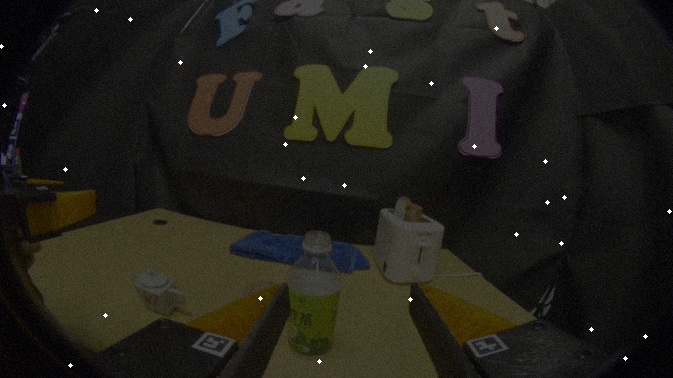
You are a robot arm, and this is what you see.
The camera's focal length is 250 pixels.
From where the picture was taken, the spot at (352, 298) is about forty-four centimetres away.
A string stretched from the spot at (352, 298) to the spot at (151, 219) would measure seventy-nine centimetres.
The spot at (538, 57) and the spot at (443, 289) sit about ninety-eight centimetres from each other.
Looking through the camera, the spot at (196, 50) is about eighty-eight centimetres away.
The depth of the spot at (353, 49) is seventy-four centimetres.
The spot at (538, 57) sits fifty-two centimetres from the camera.
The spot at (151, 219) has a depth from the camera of seventy-one centimetres.
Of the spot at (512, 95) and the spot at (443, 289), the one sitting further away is the spot at (512, 95).
